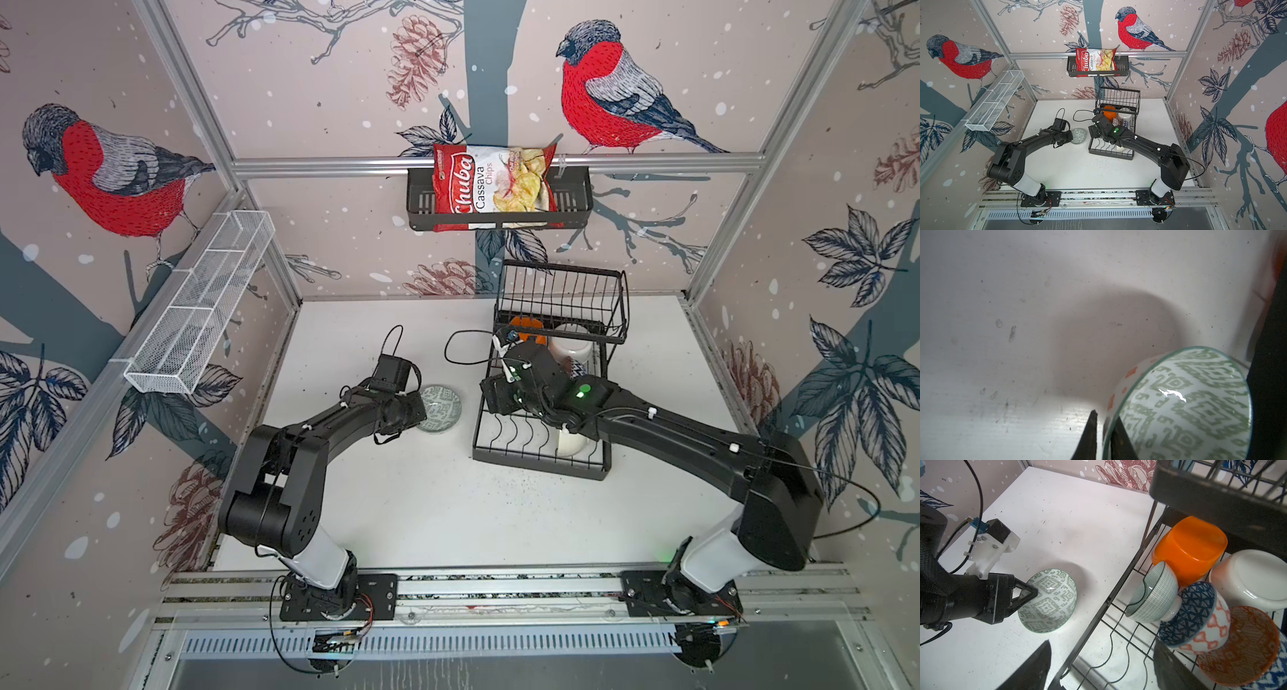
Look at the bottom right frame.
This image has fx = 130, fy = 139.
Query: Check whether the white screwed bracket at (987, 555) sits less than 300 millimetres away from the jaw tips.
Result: Yes.
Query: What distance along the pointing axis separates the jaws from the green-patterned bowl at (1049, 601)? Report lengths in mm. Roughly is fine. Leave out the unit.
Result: 173
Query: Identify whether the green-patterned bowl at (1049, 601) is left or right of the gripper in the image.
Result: left
